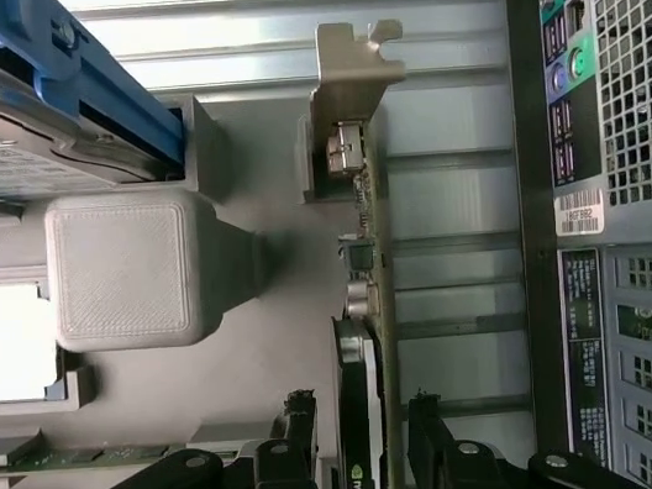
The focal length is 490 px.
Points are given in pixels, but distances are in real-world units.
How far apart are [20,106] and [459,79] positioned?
191 mm

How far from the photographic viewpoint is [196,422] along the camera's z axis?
0.226m

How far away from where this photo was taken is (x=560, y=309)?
0.710 ft

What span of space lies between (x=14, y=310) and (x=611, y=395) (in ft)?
0.883

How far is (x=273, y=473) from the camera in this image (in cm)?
9.2

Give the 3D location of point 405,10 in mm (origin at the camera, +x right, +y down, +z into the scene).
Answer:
(38, -112, 237)

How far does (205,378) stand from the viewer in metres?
0.228

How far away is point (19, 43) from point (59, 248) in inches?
1.44

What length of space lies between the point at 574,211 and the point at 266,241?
136mm

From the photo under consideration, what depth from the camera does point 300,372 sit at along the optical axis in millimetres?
228

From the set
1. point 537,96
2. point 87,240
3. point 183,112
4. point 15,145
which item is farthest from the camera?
point 537,96

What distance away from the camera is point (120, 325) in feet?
0.285

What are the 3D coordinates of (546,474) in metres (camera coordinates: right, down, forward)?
(0.044, 0.046, 0.093)

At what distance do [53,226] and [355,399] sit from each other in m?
0.100

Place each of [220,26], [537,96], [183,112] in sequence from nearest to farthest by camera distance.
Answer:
[183,112] < [537,96] < [220,26]

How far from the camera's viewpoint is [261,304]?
0.229 metres

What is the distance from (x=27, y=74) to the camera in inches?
3.83

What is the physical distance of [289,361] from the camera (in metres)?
0.228

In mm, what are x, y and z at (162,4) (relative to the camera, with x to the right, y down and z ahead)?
(-79, -115, 239)

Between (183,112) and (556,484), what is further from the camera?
(183,112)

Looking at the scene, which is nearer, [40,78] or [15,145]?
[40,78]

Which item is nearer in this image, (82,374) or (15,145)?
(15,145)

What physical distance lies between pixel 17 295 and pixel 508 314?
22.5 centimetres
